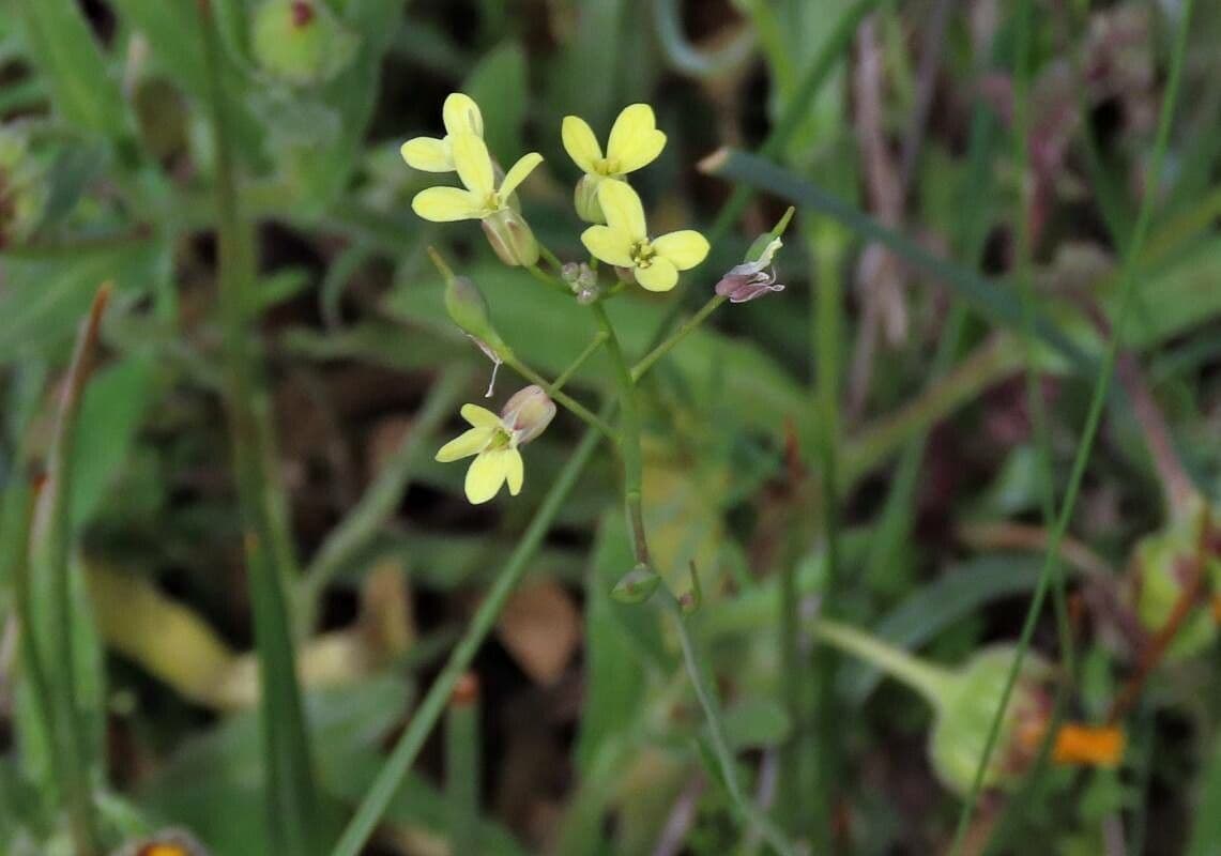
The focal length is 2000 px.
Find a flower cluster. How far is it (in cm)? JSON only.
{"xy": [577, 276], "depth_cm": 12.2}
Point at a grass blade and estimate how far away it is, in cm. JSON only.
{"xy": [60, 597], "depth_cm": 16.1}
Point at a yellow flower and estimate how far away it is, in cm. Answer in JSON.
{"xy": [638, 243], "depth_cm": 12.2}
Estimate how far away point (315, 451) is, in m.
0.220
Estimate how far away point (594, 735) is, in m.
0.189
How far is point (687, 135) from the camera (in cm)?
21.8
